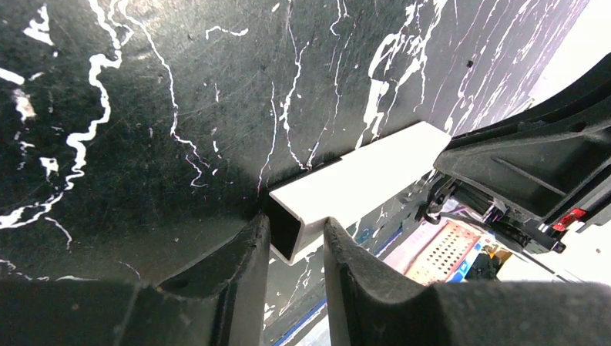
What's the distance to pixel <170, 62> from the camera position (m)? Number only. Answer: 0.080
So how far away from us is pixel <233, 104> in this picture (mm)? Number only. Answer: 103
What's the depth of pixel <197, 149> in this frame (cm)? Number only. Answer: 10.2
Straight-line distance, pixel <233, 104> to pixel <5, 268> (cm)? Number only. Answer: 7.2
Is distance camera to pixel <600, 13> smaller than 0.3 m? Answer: No.
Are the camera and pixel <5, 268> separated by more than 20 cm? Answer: No.
